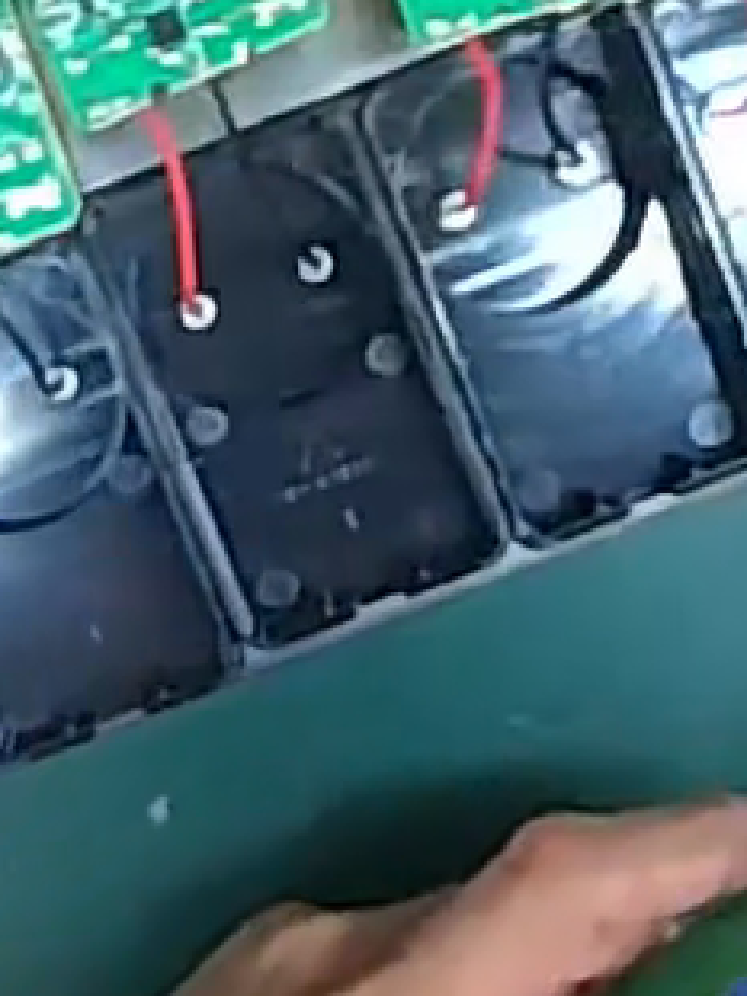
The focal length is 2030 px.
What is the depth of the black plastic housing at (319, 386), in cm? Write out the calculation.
Endpoints: (195, 155), (385, 600)
True size ≈ 7.3 cm
Size in pixels = √((385 - 195)² + (600 - 155)²) = 484 px
Depth = focal length × true size / size in pixels = 2030 × 7.3 / 484 = 30.6 cm
